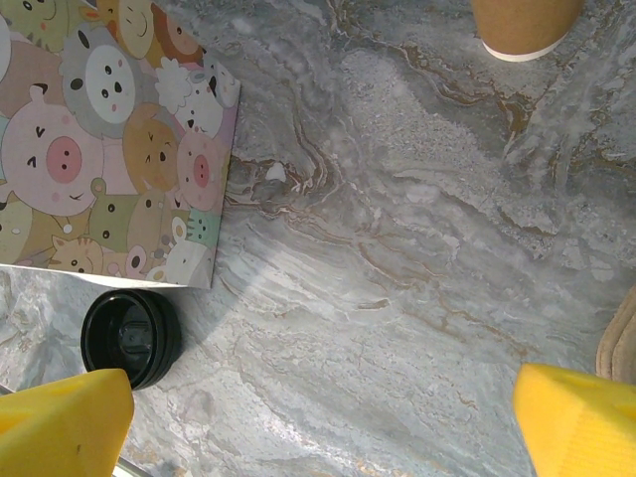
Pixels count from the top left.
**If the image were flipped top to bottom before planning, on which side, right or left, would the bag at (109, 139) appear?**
Left.

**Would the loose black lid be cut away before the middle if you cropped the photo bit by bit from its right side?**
No.

